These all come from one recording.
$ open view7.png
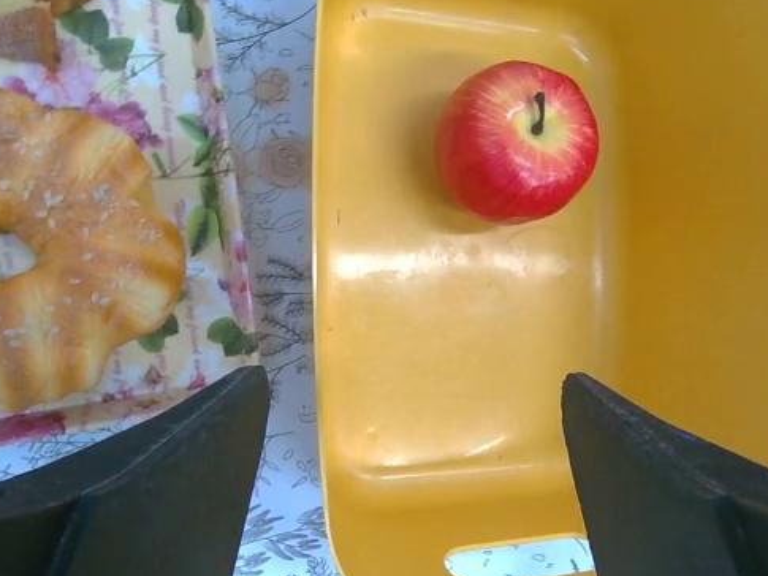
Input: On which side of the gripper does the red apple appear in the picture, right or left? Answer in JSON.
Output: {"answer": "right"}
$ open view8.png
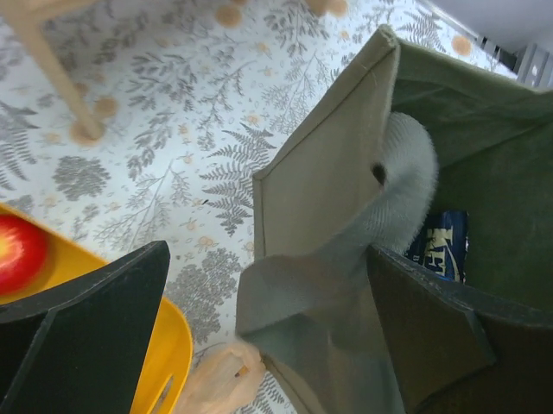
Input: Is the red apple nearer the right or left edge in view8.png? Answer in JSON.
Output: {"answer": "left"}
